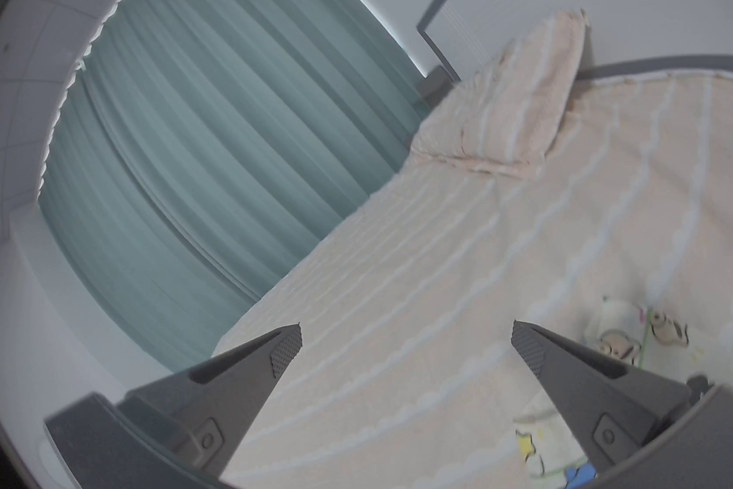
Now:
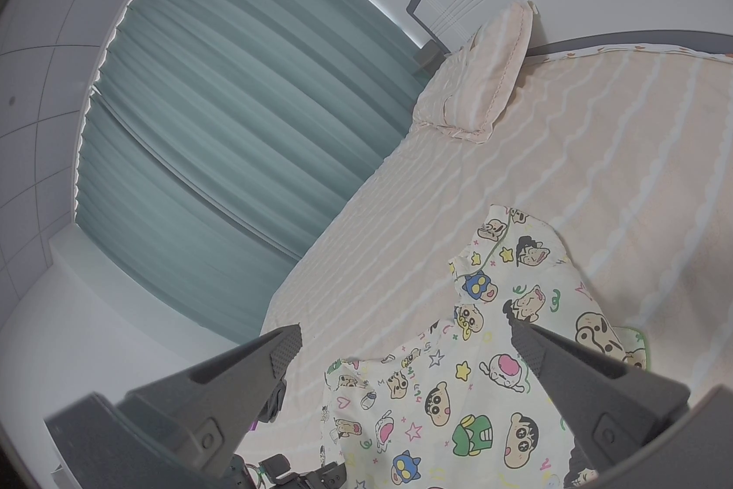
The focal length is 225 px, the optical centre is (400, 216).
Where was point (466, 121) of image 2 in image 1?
[501, 147]
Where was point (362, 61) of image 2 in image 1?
[359, 82]
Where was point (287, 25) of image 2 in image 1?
[284, 31]
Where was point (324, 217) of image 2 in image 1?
[292, 256]
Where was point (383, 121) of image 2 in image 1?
[374, 153]
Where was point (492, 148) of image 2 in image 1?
[552, 187]
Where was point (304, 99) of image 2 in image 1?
[288, 115]
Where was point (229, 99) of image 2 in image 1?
[206, 103]
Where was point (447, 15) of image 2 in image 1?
[466, 33]
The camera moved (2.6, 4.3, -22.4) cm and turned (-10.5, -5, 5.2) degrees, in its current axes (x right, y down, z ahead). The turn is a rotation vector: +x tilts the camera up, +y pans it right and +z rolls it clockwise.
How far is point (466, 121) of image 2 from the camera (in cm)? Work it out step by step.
Match in image 1: (501, 147)
Lens distortion: too large to triangulate
Depth by eye ≈ 56.6 cm
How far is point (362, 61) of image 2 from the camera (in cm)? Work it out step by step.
Match in image 1: (359, 82)
Lens distortion: too large to triangulate
Depth by eye ≈ 123.9 cm
